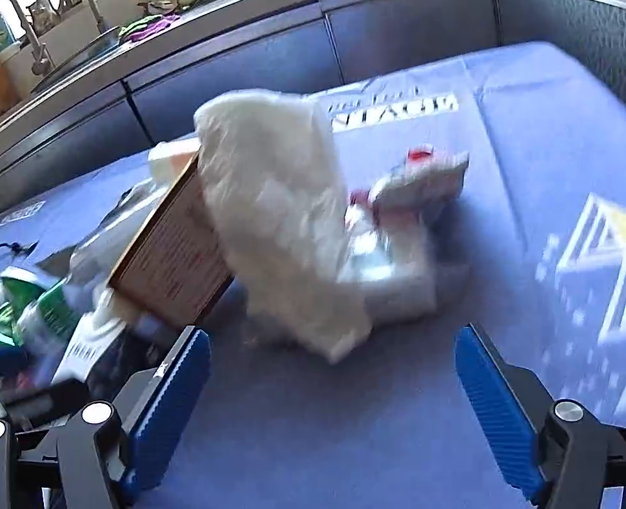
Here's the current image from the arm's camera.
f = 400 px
Input: Between the box at (x=172, y=254) and pixel (x=486, y=160), which is further from where the shot was taken?
A) pixel (x=486, y=160)
B) the box at (x=172, y=254)
Output: A)
Input: Is pixel (x=201, y=279) nearer to the point the photo was taken from than the white bag at (x=288, y=223)?
A) Yes
B) No
Output: B)
Input: ok so pixel (x=617, y=409) and pixel (x=279, y=134), which one is further away from the camera in this shot
A) pixel (x=279, y=134)
B) pixel (x=617, y=409)
Output: A)
Input: need distance the white bag at (x=288, y=223) to the box at (x=172, y=254)
A) 4 centimetres
B) 2 centimetres
C) 13 centimetres
D) 7 centimetres
Output: D)
